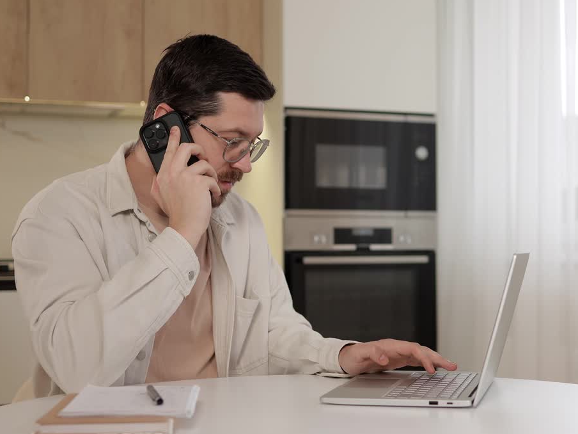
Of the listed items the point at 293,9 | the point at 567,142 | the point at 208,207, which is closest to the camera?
the point at 208,207

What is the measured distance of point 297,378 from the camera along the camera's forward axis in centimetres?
121

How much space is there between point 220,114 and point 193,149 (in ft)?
0.46

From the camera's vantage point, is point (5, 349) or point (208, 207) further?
point (5, 349)

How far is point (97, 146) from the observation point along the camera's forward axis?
3.61m

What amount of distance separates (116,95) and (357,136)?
114 centimetres

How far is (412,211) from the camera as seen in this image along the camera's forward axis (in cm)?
309

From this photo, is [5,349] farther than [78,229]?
Yes

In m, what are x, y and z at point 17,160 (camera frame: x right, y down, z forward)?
(-1.32, -0.28, 3.53)

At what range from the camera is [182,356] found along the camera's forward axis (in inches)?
57.3

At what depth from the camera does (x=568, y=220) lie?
2.33 m

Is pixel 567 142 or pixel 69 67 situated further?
pixel 69 67

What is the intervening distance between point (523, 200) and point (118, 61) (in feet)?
6.26

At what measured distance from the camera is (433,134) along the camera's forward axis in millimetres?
3125

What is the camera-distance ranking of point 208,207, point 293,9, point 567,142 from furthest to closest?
point 293,9 > point 567,142 > point 208,207

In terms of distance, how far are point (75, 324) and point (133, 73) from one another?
7.80 ft

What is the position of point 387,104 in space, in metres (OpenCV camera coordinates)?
(0.42, -0.48, 3.05)

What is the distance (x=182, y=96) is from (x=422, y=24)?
6.31 feet

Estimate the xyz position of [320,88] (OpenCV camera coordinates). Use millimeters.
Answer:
(130, -536, 2965)

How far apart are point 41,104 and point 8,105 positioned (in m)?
0.15

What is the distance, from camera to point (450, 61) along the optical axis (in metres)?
3.08

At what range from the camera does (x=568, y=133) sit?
230 centimetres

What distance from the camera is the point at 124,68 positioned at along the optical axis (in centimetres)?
331
